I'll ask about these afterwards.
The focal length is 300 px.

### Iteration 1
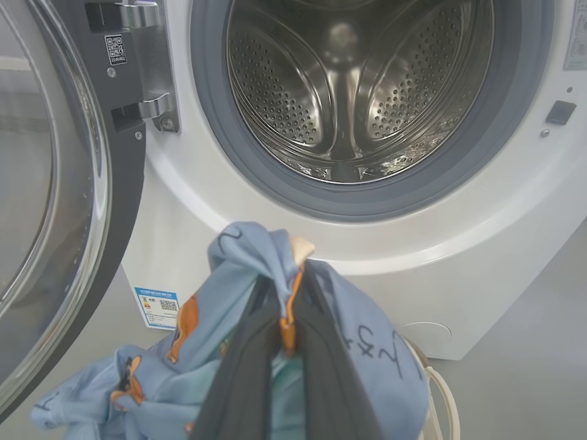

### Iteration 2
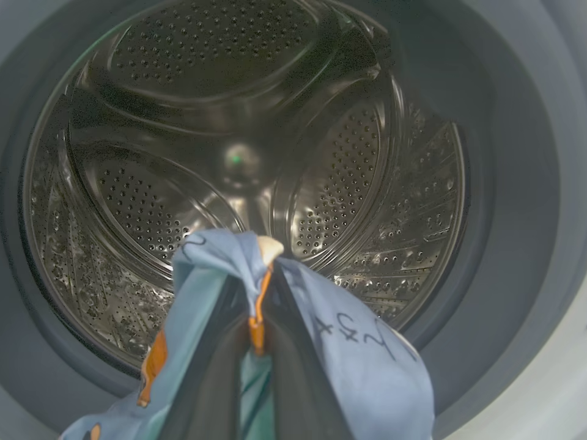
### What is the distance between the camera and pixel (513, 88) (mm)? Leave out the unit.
135

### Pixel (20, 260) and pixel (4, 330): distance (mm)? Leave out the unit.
52

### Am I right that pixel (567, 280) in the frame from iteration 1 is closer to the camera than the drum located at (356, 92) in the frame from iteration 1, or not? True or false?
False.

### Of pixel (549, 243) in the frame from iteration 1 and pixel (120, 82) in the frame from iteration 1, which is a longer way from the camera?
pixel (549, 243) in the frame from iteration 1

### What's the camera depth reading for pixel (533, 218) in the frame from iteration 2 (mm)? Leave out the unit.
161

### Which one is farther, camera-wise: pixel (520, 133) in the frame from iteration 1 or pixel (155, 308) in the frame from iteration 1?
pixel (155, 308) in the frame from iteration 1

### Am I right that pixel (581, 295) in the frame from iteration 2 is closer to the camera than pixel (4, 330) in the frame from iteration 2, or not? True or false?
False.

